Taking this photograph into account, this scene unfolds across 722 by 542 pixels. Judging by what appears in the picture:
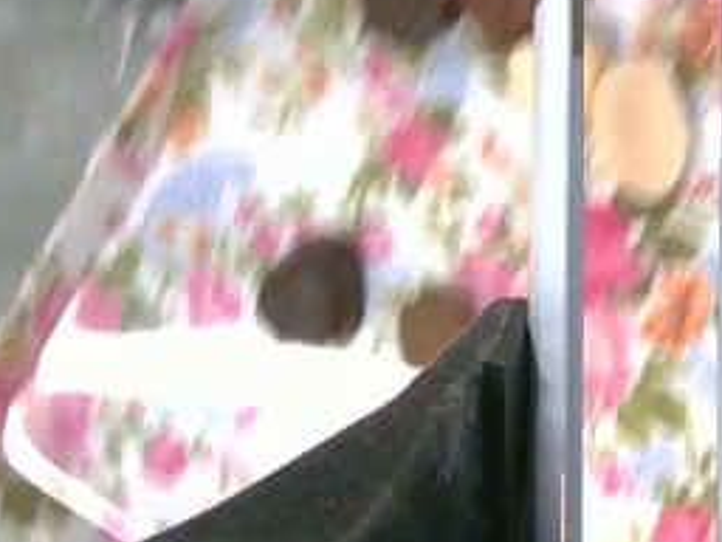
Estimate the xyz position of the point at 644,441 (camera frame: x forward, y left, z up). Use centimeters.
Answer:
(36.2, -8.4, -5.1)

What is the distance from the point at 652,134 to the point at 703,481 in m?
0.11

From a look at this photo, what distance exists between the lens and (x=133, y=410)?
0.40 meters

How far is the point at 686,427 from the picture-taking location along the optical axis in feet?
1.18

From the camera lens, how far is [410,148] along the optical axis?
0.36 m

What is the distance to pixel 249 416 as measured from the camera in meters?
0.39

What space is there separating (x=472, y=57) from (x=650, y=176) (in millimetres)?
62

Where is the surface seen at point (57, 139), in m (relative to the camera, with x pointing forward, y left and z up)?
(0.397, 0.086, 0.040)

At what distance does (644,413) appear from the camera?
0.36 m

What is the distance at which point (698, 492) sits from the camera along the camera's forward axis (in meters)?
0.36

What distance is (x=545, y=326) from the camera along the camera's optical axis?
130 mm

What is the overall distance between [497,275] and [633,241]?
0.135 feet

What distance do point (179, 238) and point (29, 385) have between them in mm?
65

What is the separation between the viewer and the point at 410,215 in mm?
369

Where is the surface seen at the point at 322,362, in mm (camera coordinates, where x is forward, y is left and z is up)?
(383, 9, -27)

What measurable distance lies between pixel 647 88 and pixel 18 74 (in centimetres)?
18.7

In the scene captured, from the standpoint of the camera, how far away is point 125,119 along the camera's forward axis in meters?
0.38
